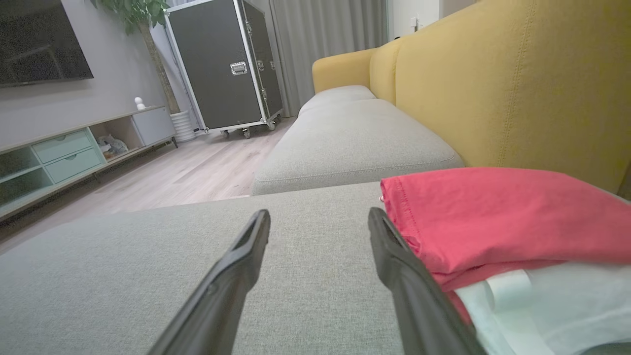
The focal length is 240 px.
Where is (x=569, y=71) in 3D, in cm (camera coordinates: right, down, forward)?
(45.2, -22.3, 40.5)

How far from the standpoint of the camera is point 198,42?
2.290 m

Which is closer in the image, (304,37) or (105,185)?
(105,185)

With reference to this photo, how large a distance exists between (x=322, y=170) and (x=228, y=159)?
168.8 cm

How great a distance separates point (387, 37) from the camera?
311.8 cm

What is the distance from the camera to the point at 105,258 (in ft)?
1.075

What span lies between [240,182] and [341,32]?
105.88 inches

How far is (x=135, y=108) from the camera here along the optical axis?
9.051 ft

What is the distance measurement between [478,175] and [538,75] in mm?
375

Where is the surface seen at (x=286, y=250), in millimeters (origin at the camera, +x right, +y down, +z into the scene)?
(-33, 61, 279)

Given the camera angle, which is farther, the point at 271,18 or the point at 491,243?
the point at 271,18

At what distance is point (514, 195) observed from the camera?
7.95 inches

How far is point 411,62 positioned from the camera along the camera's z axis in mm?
1090

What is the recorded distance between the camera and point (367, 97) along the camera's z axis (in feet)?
5.510

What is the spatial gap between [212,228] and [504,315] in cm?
34.1

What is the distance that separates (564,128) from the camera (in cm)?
44.7
